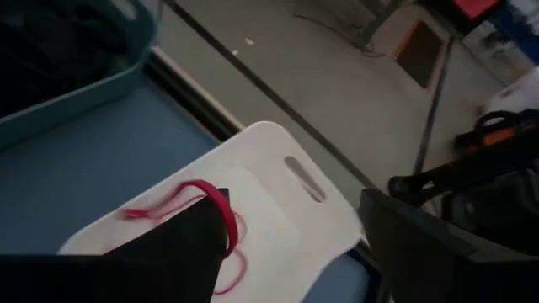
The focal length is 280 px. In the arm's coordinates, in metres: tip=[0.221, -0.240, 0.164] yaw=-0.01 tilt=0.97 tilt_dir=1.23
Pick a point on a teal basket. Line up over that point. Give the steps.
Teal basket: pixel (49, 110)
Spot straight below the gripper: (200, 263)
Gap right in the picture ≈ -0.140 m
Gap up in the picture ≈ 0.094 m
Picture right, in the arm's axes = (cos(yaw), sin(yaw)) = (cos(-0.01), sin(-0.01)) = (1.000, -0.010)
Picture up, in the arm's axes = (-sin(yaw), cos(yaw)) = (0.010, 1.000)
Move = gap right × picture right + gap up × picture up = -0.140 × (1.000, -0.010) + 0.094 × (0.010, 1.000) = (-0.139, 0.095) m
Target = tip + move = (0.221, -0.240) + (-0.139, 0.095) = (0.082, -0.145) m
Distance to move = √((-0.139)² + 0.095²) = 0.168 m
Already lined up (within 0.02 m)? 0.168 ≥ 0.02, so no
